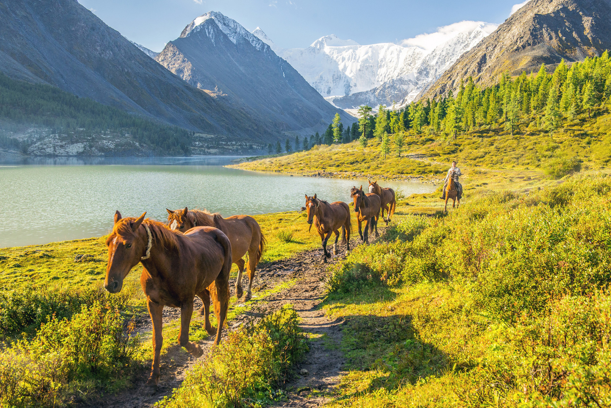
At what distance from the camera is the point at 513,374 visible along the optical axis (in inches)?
146

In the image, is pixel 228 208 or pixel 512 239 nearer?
pixel 512 239

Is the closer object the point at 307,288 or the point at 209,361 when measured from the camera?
the point at 209,361

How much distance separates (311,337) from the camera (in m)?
7.36

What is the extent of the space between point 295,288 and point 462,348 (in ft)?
24.1

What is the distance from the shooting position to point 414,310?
282 inches

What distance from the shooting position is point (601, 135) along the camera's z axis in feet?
240

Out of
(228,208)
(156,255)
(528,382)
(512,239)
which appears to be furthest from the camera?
(228,208)

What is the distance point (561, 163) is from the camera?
42.8 m

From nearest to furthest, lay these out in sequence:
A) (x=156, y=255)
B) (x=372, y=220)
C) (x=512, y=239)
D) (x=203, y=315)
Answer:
(x=156, y=255) → (x=512, y=239) → (x=203, y=315) → (x=372, y=220)

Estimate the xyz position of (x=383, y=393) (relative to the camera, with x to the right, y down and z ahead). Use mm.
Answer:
(1179, 2871, 4520)

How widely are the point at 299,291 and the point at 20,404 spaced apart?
7929 mm

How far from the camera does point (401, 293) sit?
8664mm

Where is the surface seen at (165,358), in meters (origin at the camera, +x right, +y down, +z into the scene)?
(-3.09, 3.43, 6.61)

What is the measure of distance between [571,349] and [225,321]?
23.2ft

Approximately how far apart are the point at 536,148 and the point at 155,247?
3676 inches

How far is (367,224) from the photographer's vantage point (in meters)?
17.7

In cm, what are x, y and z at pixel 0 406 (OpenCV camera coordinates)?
(-429, 285, 420)

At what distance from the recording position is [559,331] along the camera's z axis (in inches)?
139

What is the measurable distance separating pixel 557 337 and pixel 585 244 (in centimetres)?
274

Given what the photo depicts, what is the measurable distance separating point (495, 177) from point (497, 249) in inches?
2335

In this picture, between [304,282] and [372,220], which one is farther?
[372,220]

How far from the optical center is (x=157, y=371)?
568cm
